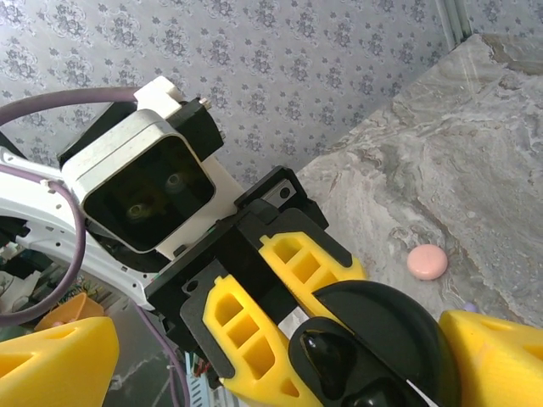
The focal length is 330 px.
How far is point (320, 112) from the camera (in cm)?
77.6
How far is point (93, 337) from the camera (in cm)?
8.3
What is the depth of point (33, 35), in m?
0.555
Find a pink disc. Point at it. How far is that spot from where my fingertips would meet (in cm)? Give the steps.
Where the fingertips would meet: pixel (276, 329), depth ≈ 9.3 cm
Pink disc: pixel (427, 259), depth ≈ 42.4 cm
Ahead = object depth - fingertip depth = 42.4 - 9.3 = 33.1 cm
Right of the fingertips ≈ 19.8 cm
Down from the fingertips ≈ 3.6 cm
Total distance = √(ahead² + right² + down²) = √(33.1² + 19.8² + 3.6²) = 38.7 cm
